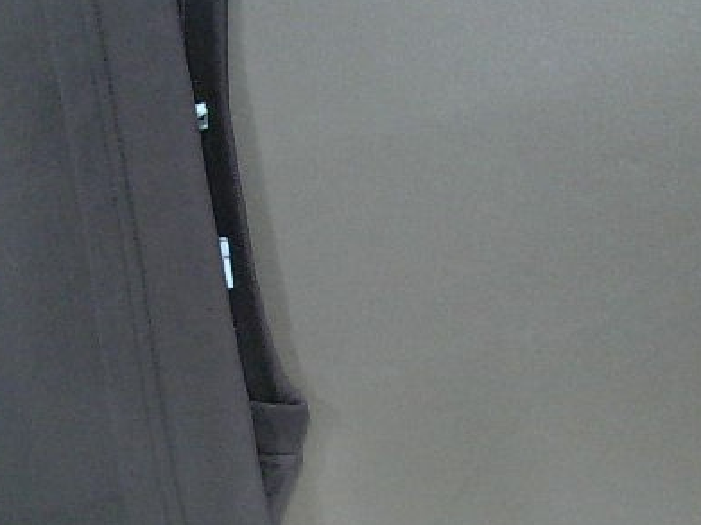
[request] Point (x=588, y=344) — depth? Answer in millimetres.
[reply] 272
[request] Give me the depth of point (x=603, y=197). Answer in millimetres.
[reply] 273
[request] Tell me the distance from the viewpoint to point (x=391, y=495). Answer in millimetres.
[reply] 283
